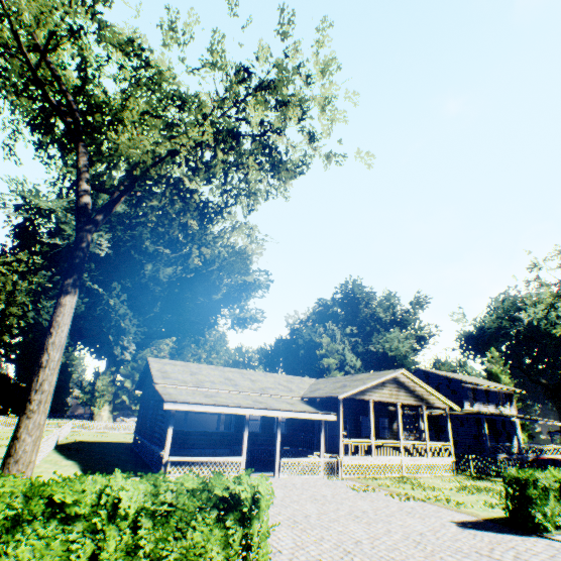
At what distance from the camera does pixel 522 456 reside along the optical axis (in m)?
30.5

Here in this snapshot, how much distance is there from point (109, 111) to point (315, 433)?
71.0 feet

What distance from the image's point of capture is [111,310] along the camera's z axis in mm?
38826

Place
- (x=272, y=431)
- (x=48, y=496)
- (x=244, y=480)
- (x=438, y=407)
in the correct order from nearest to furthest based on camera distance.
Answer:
(x=48, y=496) → (x=244, y=480) → (x=272, y=431) → (x=438, y=407)

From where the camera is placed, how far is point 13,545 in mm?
4492

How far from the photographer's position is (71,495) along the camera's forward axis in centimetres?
502

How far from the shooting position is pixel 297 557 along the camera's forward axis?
7.34 metres

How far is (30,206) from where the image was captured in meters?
35.3

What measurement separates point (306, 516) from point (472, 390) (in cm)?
3539

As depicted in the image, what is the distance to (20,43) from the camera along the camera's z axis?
1049 cm

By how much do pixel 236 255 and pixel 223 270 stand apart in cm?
472

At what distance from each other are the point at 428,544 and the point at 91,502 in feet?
29.3

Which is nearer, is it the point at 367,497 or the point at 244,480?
the point at 244,480

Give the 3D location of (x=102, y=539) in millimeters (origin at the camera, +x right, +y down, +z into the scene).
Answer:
(-2957, 4299, 5123)

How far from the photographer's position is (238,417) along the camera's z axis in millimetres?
21556

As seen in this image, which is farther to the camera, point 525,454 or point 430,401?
point 525,454

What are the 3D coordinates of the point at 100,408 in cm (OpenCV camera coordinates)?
(-2287, 1624, 3981)

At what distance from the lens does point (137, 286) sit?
51.3 metres

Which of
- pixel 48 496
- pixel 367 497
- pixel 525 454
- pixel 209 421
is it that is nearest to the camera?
pixel 48 496

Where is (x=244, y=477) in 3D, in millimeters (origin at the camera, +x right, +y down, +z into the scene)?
(-778, 4263, 6782)

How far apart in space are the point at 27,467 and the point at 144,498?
450cm

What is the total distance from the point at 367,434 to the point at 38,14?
34438 millimetres

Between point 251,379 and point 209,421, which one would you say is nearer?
point 251,379
